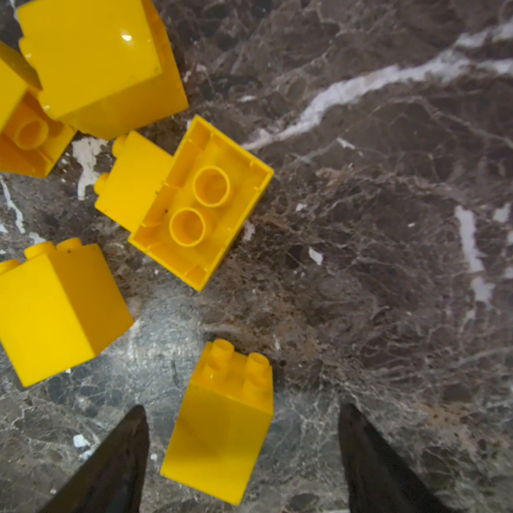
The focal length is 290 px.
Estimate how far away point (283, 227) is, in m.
0.12
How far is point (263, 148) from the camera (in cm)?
11.8
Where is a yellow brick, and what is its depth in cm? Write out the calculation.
Position in the image: (54, 305)
Endpoints: (27, 248), (82, 362)
Size in pixels = √((82 − 27)² + (362 − 248)²) = 127 px
Physical size ≈ 4.3 cm
Depth = focal length × physical size ÷ size in pixels = 290 × 4.3 ÷ 127 = 9.8 cm
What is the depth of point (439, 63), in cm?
10.8
